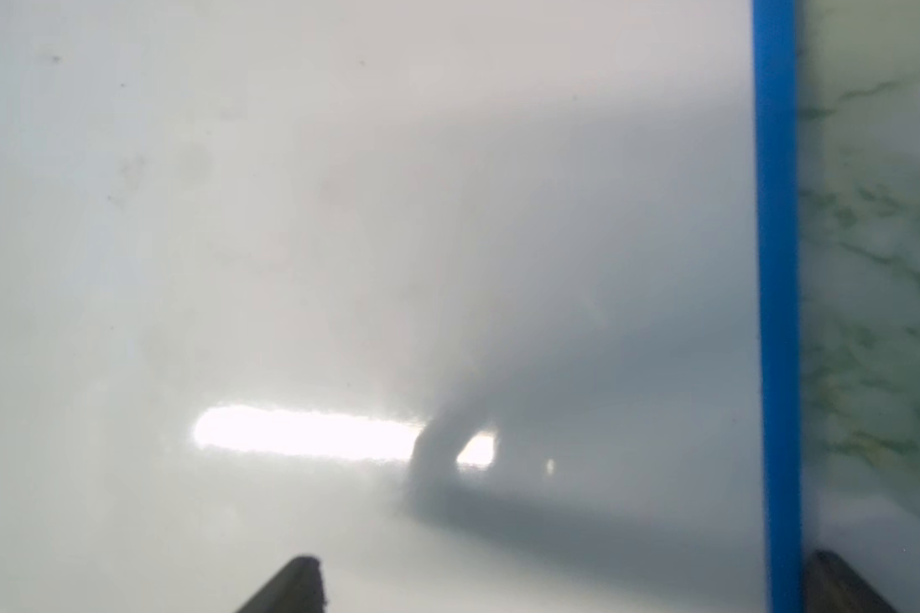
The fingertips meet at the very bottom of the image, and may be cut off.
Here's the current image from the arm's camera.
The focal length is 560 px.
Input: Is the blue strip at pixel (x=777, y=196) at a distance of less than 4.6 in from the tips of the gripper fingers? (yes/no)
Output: yes
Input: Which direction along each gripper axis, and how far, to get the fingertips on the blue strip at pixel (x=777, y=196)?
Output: 1.5 in to the right, 2.3 in up and 0.9 in forward
